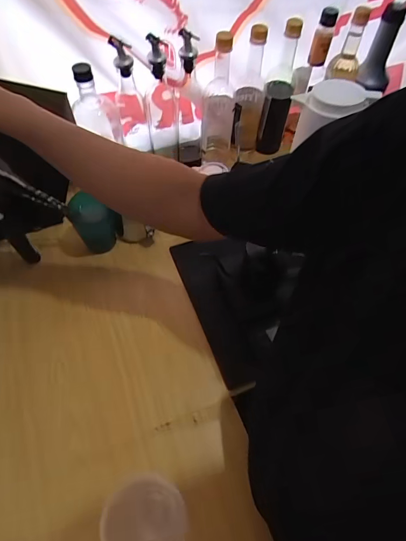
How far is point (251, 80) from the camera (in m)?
0.691
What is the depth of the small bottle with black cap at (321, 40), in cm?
68.4
